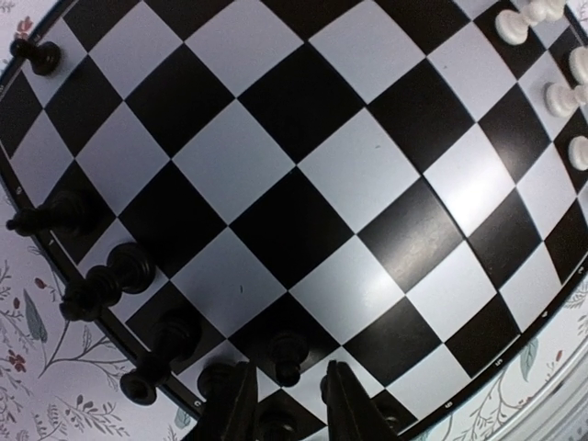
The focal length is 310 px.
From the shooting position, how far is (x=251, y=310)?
0.366 feet

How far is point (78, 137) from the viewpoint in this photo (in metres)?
0.103

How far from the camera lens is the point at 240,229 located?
10.8 centimetres

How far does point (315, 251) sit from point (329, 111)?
48mm

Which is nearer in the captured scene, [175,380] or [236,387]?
[236,387]

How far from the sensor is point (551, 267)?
11.1 cm

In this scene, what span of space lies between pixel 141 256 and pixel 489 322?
145 mm

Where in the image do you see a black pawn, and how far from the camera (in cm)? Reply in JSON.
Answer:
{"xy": [288, 351], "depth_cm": 10.3}

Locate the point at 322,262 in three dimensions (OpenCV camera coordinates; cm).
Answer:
(1.1, 1.6, 10.9)

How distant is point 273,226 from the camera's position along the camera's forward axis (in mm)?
108

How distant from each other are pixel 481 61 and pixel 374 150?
0.062 m

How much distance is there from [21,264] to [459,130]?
0.222 m

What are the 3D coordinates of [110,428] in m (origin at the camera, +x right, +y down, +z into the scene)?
(-0.112, 0.131, 0.141)

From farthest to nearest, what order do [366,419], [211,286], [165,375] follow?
[211,286] > [165,375] > [366,419]

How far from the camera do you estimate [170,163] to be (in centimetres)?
10.5

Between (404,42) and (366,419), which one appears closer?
(366,419)

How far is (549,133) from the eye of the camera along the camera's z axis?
10.2 cm

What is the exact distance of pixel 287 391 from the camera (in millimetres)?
117
